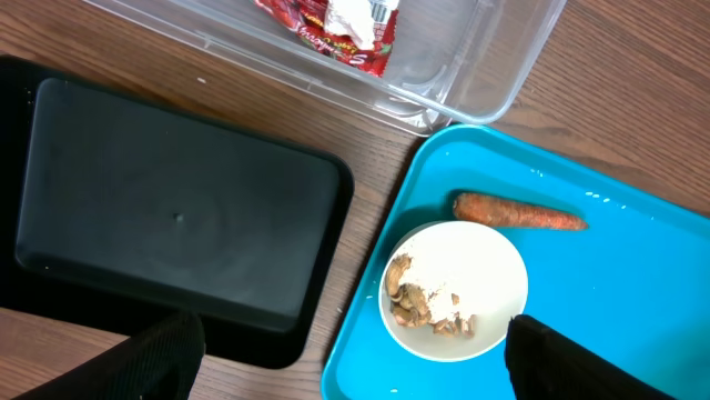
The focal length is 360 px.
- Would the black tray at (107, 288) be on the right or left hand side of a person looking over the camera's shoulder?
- Left
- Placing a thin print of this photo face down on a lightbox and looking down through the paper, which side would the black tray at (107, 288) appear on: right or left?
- Right
